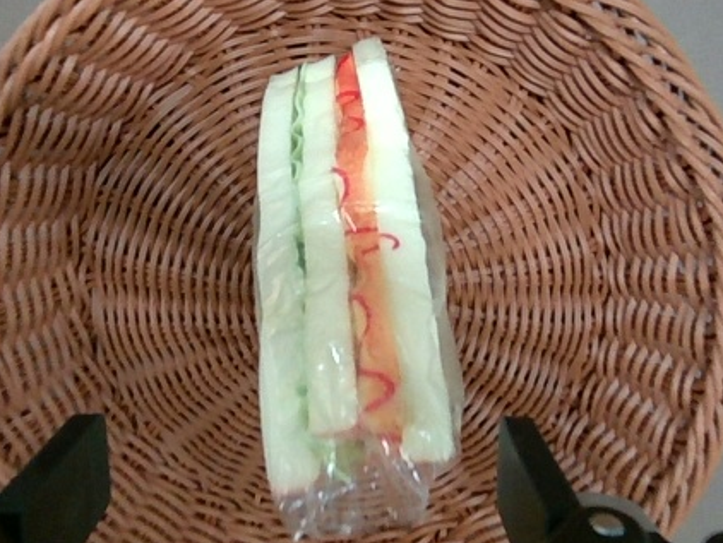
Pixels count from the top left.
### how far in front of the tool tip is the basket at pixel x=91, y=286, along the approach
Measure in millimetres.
118 millimetres

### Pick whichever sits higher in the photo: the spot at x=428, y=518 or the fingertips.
the fingertips

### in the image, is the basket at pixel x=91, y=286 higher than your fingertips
yes

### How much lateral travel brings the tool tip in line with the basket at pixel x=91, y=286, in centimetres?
left: 9.9 centimetres

